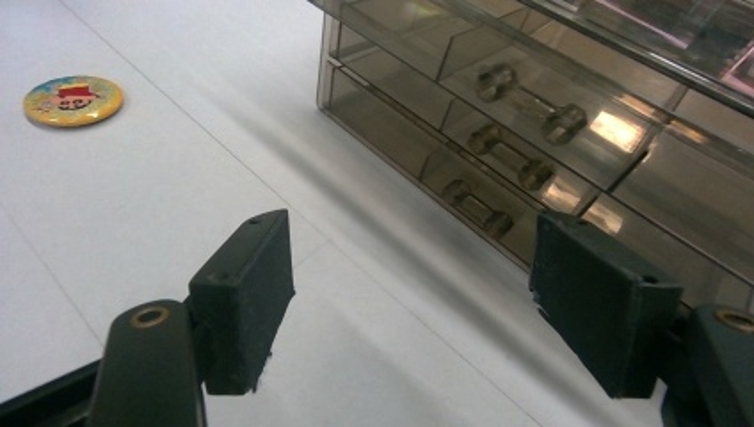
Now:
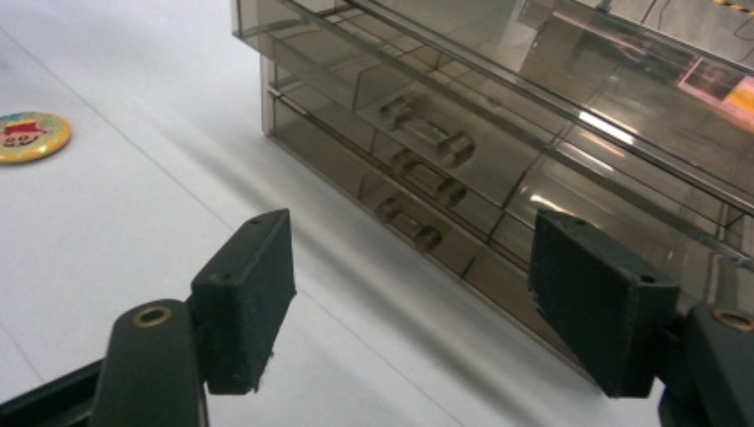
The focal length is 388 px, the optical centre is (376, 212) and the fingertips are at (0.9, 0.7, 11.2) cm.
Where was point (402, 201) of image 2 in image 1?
[471, 183]
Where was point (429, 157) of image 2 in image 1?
[527, 133]
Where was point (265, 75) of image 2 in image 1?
[326, 44]
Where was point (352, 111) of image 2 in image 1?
[436, 80]
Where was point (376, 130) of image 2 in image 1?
[452, 104]
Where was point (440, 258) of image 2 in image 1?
[507, 246]
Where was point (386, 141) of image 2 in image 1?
[462, 116]
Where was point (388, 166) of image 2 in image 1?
[460, 144]
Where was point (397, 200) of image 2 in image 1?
[466, 181]
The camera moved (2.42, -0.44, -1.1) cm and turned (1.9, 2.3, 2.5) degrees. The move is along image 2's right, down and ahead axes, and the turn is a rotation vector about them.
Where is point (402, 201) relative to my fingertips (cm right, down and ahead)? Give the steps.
Match in image 1: (471, 183)
Lens distortion: small
Without the rotation = (471, 183) rotated by (-1.9, -2.3, -2.5) degrees = (453, 192)
Parallax in x = 453 - 402 = 51 px
Pixels from centre = 453 - 376 = 77 px
Depth = (focal length · move right - pixels from centre · move ahead) / parallax = (388 · 2.42 - 77 · (-1.1)) / 51 = (938.96 - (-84.7)) / 51 = 1023.66 / 51 = 20.1 cm
Right of the camera = (x - centre x) · depth / focal length = (402 - 376) · 20.1 / 388 = 1.3 cm
Down from the camera = (y - centre y) · depth / focal length = (201 - 212) · 20.1 / 388 = -0.6 cm
Offset = (right, down, depth) - fingertips = (1.3, -0.6, 20.1) - (0.9, 0.7, 11.2) = (0.4, -1.3, 8.9) cm
Between the fingers? no
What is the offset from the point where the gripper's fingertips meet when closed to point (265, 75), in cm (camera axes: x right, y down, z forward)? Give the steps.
Match in image 1: (326, 44)
Lens distortion: small
Without the rotation = (326, 44) rotated by (-1.9, -2.3, -2.5) degrees = (304, 61)
Parallax in x = 304 - 265 = 39 px
Pixels from centre = 304 - 376 = -72 px
Depth = (focal length · move right - pixels from centre · move ahead) / parallax = (388 · 2.42 - (-72) · (-1.1)) / 39 = (938.96 - 79.2) / 39 = 859.76 / 39 = 22.0 cm
Right of the camera = (x - centre x) · depth / focal length = (265 - 376) · 22.0 / 388 = -6.3 cm
Down from the camera = (y - centre y) · depth / focal length = (75 - 212) · 22.0 / 388 = -7.8 cm
Offset = (right, down, depth) - fingertips = (-6.3, -7.8, 22.0) - (0.9, 0.7, 11.2) = (-7.2, -8.5, 10.8) cm
Between the fingers? no
